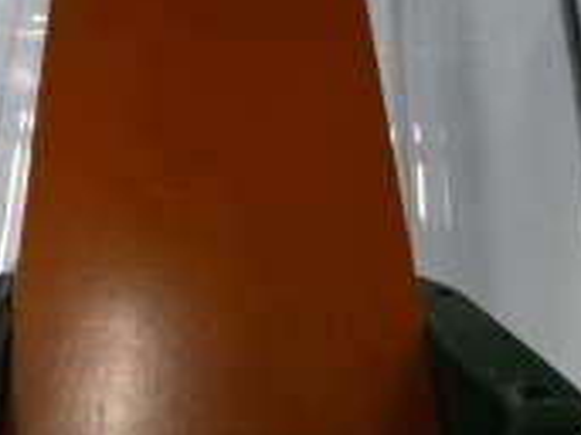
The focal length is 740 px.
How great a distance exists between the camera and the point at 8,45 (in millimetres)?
184

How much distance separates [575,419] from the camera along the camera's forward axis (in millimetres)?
72

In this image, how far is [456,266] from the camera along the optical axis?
0.572 feet

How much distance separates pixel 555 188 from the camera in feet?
0.619

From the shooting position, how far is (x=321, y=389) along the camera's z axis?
0.079 meters

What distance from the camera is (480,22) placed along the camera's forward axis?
0.677ft

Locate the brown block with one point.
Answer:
(202, 219)
